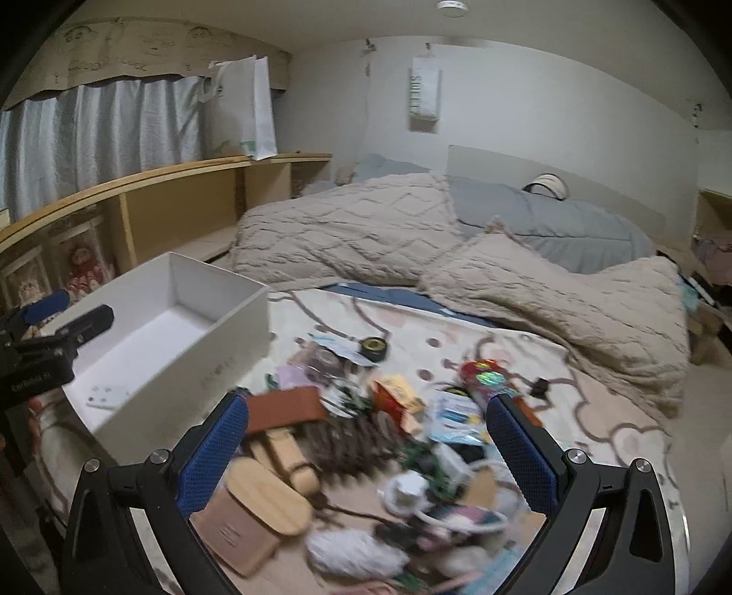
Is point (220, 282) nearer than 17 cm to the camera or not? No
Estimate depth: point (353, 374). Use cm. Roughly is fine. 38
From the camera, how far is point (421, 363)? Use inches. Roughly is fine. 17
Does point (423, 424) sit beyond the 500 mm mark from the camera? No
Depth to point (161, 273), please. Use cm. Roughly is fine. 42
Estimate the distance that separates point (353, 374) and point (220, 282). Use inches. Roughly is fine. 10
